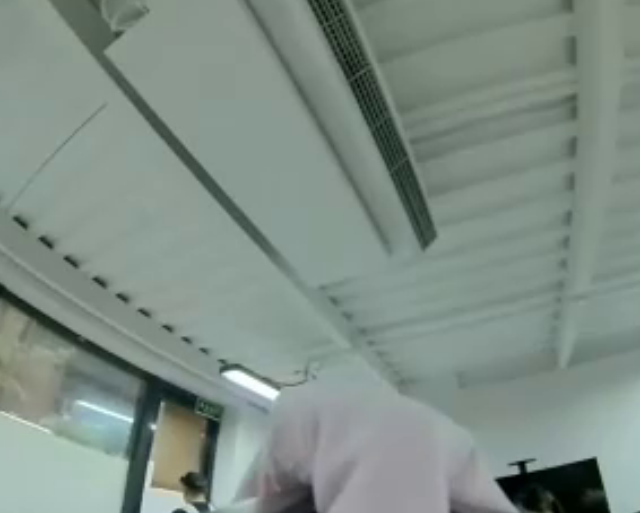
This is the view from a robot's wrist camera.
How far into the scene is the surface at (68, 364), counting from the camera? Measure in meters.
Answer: Depth: 2.524 meters.
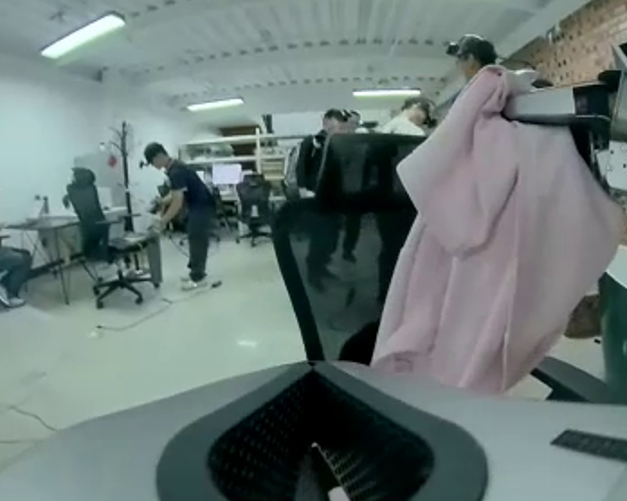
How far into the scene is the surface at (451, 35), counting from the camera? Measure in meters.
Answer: Depth: 2.690 meters.
